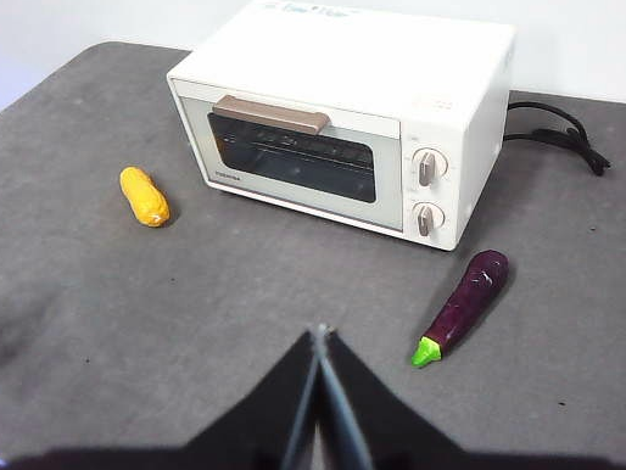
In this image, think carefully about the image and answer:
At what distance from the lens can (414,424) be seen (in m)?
0.087

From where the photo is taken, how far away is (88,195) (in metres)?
0.828

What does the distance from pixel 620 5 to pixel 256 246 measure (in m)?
0.592

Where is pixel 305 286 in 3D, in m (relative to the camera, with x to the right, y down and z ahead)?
(-0.010, 0.063, 0.663)

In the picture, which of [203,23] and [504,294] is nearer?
[504,294]

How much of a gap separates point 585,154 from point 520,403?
38.5 cm

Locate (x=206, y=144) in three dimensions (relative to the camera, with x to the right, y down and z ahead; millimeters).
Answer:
(-138, -118, 716)

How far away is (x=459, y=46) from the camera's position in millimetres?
610

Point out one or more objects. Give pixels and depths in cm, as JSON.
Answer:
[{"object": "oven", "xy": [351, 117], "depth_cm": 56.6}]

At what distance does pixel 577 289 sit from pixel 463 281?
136 millimetres

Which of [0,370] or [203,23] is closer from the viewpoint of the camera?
[0,370]

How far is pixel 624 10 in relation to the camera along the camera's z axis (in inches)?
29.31

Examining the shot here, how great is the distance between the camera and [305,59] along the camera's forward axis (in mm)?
633

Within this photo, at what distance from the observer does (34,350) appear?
64.4cm

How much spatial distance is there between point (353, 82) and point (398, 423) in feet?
1.764

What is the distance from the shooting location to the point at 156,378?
600mm

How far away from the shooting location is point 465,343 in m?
0.585

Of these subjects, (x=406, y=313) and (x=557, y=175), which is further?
(x=557, y=175)
